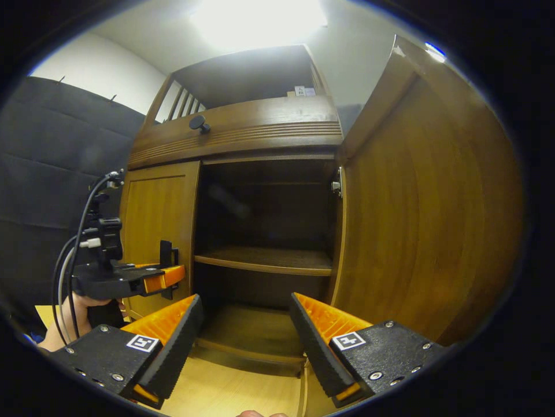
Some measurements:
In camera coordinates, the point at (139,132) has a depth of 0.42 meters.
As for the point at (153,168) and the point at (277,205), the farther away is the point at (277,205).
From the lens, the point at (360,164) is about 0.22 meters away.
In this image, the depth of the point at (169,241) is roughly 0.32 meters.
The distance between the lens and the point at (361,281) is 0.19 meters.
